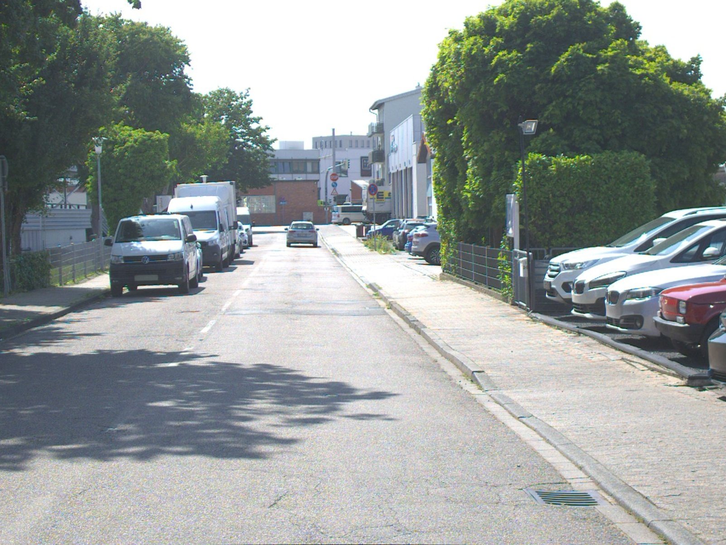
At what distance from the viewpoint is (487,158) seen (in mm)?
33976

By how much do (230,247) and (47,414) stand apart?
1530 inches

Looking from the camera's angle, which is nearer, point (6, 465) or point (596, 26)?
point (6, 465)

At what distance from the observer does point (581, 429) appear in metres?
12.4

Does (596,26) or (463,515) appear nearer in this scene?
(463,515)

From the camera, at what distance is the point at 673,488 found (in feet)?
31.5

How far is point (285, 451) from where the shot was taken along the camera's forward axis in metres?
11.2

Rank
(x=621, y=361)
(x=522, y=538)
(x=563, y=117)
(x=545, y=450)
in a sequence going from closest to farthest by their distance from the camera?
(x=522, y=538) → (x=545, y=450) → (x=621, y=361) → (x=563, y=117)

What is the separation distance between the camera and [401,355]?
66.4 ft

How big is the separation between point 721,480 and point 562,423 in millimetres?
3156

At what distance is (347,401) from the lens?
48.0 feet

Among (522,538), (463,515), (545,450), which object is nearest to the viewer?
(522,538)

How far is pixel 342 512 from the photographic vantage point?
8.92 meters

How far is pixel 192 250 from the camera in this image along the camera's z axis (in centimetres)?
3758

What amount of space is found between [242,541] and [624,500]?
8.72 ft

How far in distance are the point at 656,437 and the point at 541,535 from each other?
3640mm

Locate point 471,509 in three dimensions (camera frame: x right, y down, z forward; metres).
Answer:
(0.63, 1.37, 9.09)

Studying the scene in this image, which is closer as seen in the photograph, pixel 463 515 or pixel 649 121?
pixel 463 515

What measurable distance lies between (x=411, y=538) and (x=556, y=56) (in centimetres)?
2368

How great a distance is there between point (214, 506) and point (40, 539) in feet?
4.25

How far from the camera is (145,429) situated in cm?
1249

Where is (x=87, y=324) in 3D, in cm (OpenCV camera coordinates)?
(-482, 90, 2710)

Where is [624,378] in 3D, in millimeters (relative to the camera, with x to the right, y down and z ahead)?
(2755, 1111, 16465)
